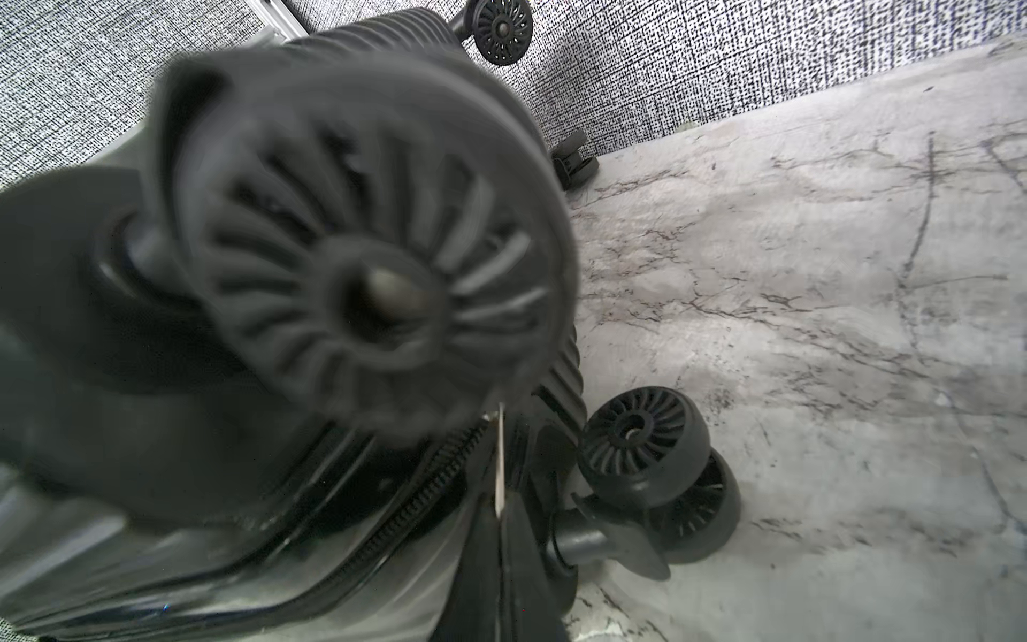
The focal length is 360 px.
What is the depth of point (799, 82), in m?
0.294
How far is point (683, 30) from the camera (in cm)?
32.2
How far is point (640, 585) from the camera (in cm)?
15.0
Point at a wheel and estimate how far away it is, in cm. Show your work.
Location: (643, 449)
Endpoints: (588, 482), (700, 415)
Size in pixels = sqrt((700 - 588)^2 + (482 - 415)^2) = 131 px
Real size ≈ 4.6 cm
Depth = focal length * real size / size in pixels = 360 * 4.6 / 131 = 12.6 cm
